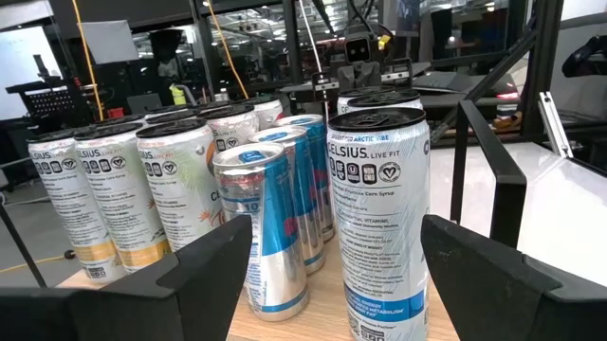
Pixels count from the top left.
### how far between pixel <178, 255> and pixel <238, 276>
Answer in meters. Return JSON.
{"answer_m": 0.024}

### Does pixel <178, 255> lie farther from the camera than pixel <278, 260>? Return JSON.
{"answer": false}

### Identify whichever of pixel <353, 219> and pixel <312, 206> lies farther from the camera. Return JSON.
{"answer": "pixel <312, 206>"}

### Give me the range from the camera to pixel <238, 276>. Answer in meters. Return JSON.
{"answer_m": 0.091}

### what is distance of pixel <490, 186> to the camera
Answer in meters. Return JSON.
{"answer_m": 0.509}

